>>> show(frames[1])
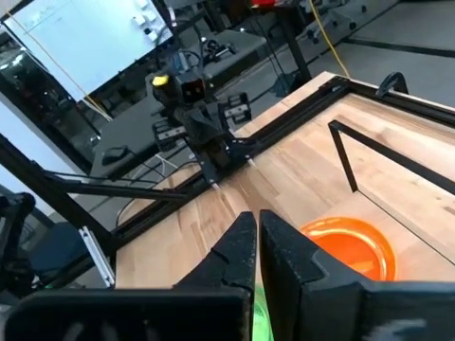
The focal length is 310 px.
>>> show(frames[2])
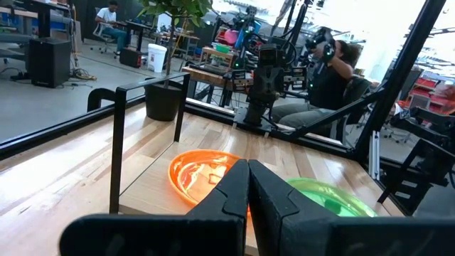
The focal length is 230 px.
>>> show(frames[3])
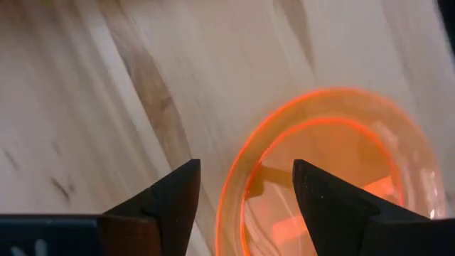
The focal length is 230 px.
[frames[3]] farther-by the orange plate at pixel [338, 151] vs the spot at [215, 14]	21 mm
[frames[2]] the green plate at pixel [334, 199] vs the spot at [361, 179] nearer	the green plate at pixel [334, 199]
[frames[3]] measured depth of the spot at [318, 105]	152 mm
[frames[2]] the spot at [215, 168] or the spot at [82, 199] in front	the spot at [82, 199]
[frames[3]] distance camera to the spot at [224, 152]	136 mm
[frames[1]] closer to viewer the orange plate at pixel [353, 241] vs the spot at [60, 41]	the orange plate at pixel [353, 241]
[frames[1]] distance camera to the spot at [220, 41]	1244 mm
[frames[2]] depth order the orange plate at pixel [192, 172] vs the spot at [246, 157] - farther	the spot at [246, 157]
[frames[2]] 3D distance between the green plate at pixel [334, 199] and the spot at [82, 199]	388 mm
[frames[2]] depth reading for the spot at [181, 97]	426 mm
